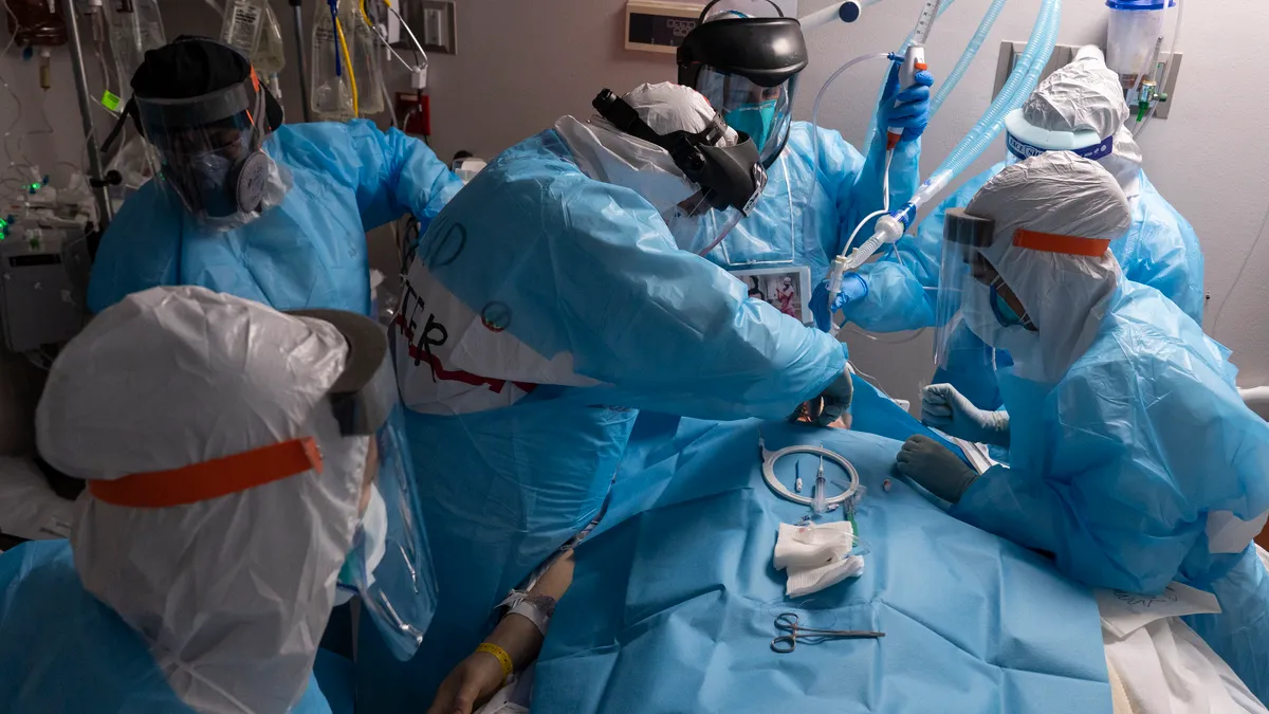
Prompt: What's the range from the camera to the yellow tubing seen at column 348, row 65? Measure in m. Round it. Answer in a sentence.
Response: It's roughly 2.4 m from the lens.

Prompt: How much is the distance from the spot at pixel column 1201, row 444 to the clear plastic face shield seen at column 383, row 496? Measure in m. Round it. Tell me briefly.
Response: 0.9 m or so.

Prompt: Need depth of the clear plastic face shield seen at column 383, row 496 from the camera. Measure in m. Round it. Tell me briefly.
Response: Close to 1.1 m.

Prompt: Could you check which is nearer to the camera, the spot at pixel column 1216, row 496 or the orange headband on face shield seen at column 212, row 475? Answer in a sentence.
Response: The orange headband on face shield seen at column 212, row 475 is the nearer one.

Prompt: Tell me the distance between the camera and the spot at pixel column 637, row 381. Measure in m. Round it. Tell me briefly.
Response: Around 1.4 m.

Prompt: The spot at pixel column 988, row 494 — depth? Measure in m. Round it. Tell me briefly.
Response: Roughly 1.5 m.

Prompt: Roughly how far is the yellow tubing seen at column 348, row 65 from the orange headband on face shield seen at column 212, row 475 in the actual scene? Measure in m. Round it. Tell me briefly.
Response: ~1.6 m

